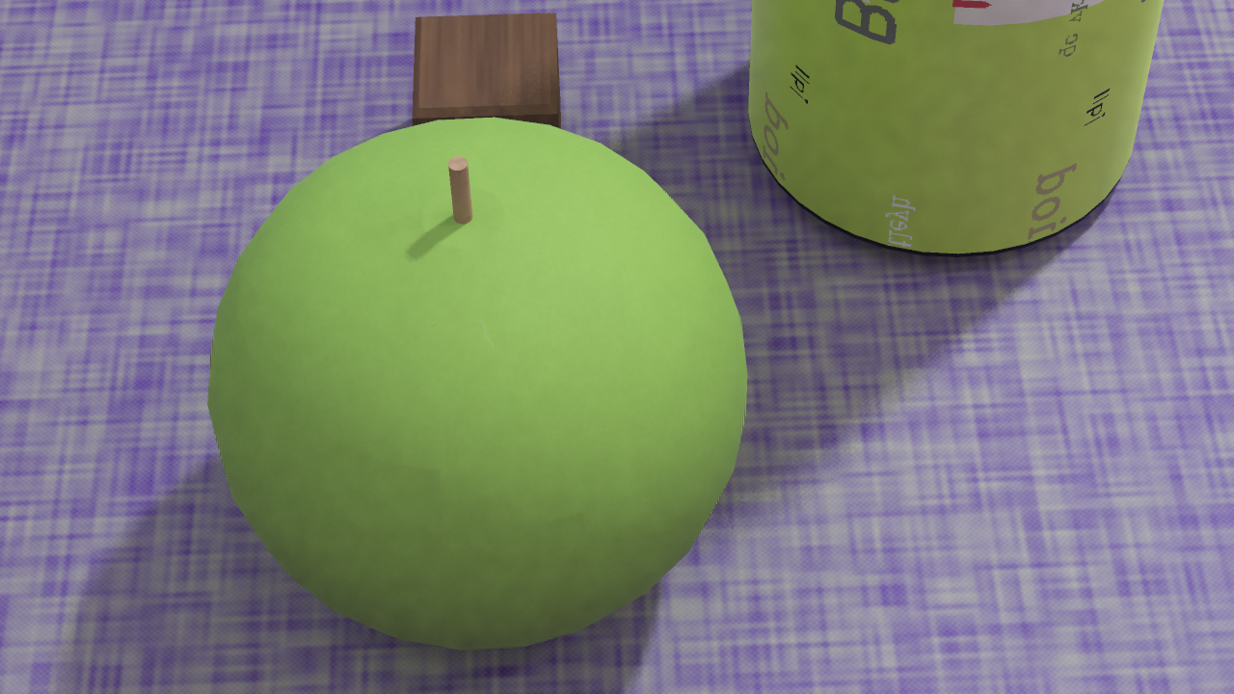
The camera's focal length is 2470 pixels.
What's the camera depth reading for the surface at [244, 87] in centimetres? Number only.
43.7
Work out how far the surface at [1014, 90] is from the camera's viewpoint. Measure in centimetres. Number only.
37.4
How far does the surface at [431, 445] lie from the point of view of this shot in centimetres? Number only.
31.3
